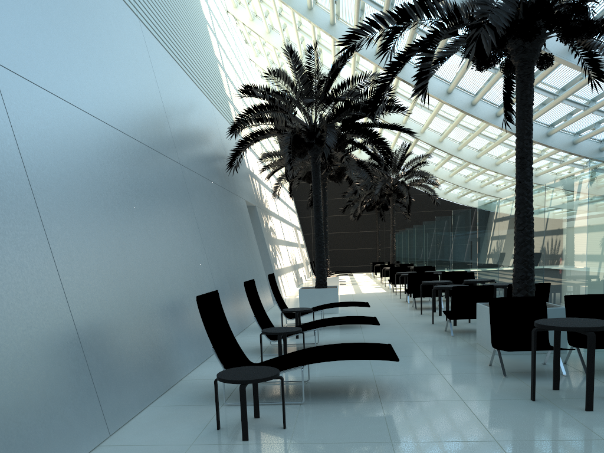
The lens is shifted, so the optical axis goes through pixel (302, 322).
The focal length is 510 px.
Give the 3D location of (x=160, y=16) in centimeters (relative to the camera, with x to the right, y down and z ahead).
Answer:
(-289, -625, 1053)

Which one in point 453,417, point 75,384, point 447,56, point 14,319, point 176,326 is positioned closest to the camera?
point 14,319

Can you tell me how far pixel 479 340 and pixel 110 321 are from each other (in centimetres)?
556

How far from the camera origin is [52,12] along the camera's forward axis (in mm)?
5553

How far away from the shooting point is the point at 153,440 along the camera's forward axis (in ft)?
14.4

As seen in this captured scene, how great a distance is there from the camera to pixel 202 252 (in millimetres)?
9139

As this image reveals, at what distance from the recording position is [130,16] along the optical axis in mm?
8423

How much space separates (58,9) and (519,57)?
19.6 feet

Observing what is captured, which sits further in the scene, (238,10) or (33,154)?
(238,10)

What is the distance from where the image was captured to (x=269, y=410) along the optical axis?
514 cm

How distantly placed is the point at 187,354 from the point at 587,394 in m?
4.79

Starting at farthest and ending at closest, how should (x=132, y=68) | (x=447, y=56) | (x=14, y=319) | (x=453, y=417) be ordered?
(x=447, y=56)
(x=132, y=68)
(x=453, y=417)
(x=14, y=319)

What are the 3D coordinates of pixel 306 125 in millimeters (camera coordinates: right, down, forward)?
(113, -5047, 13184)

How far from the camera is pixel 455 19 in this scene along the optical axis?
6.72 m

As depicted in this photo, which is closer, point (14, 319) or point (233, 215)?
point (14, 319)

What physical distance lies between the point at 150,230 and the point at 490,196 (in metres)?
30.7

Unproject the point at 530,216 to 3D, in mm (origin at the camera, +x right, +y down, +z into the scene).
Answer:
(3318, -1539, 7464)

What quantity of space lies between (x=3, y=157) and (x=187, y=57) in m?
9.54

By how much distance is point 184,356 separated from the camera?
6917mm

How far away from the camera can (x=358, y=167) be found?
60.2ft

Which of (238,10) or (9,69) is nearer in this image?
(9,69)

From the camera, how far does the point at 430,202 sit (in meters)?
36.9

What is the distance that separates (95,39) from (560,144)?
55.0 ft
